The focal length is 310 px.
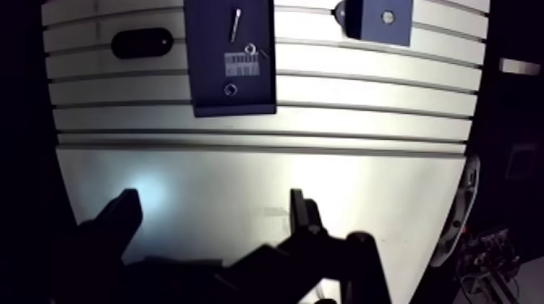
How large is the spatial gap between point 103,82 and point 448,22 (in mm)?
591

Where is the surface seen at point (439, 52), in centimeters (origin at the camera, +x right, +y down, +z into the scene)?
(28.7, -18.1, 44.3)

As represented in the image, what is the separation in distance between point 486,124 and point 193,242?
175.3cm

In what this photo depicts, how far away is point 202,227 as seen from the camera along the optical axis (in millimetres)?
568

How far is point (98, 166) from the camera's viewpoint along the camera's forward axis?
20.06 inches

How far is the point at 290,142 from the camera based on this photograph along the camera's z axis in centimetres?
51.4

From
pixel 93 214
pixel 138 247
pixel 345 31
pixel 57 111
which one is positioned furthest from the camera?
pixel 138 247

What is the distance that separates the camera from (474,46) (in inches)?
17.11

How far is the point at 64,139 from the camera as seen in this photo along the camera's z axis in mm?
500

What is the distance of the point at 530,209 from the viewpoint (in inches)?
71.72

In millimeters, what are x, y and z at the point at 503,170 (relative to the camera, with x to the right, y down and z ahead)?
(1596, 66, 1662)

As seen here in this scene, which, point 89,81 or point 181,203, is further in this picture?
point 181,203

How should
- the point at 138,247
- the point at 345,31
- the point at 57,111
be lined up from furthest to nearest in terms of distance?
the point at 138,247, the point at 57,111, the point at 345,31

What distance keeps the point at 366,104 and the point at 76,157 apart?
52.6 centimetres

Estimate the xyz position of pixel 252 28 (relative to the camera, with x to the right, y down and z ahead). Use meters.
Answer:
(-0.023, -0.193, 0.426)

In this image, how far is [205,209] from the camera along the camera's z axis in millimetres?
550

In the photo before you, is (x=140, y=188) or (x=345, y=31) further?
(x=140, y=188)

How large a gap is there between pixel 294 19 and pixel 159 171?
1.100ft

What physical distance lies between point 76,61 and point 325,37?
41.7cm

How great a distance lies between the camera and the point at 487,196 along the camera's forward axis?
1.733m

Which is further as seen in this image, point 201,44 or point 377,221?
point 377,221

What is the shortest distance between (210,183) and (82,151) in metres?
0.250

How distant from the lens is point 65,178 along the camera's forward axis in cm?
52.1
